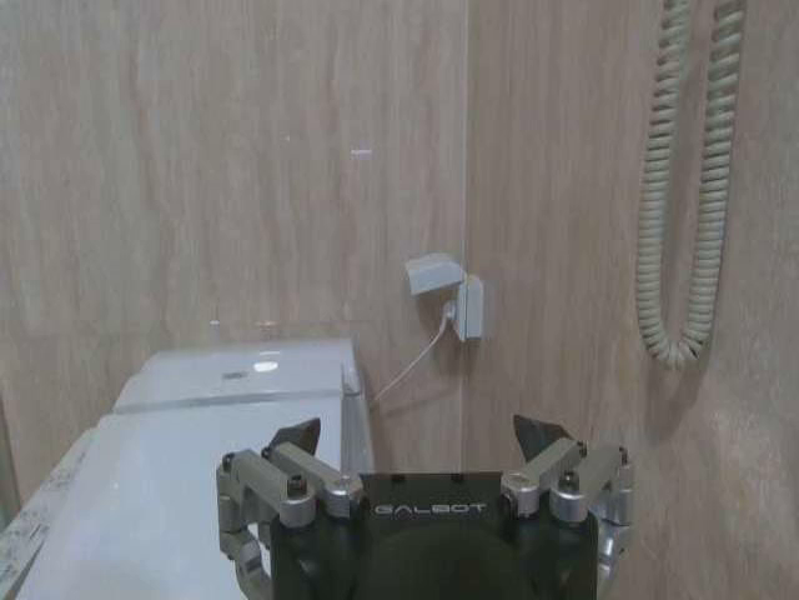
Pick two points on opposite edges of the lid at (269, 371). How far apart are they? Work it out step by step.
Real size ≈ 39.7 cm
Opposite edges: (126, 384), (355, 364)
Size in pixels = sqrt((355 - 126)^2 + (384 - 364)^2) = 230 px
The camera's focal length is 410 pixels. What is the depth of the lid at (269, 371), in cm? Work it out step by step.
Depth = focal length * real size / size in pixels = 410 * 39.7 / 230 = 70.8 cm
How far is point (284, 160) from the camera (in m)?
0.896
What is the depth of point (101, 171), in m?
0.860
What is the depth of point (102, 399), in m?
0.924
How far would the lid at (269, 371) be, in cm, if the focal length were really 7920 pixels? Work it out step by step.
Depth = focal length * real size / size in pixels = 7920 * 39.7 / 230 = 1367.1 cm
